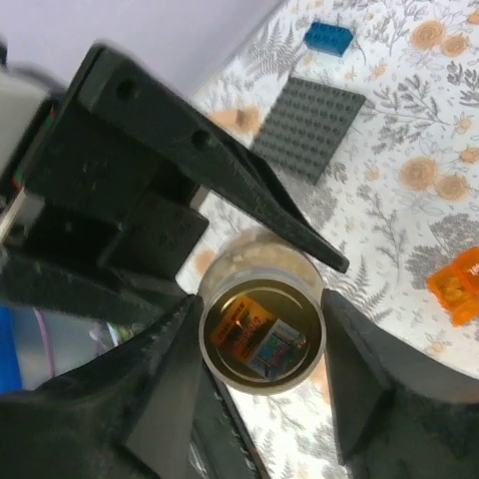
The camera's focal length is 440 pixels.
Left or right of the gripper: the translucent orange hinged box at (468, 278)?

right

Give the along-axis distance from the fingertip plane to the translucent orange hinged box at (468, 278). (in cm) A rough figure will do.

15

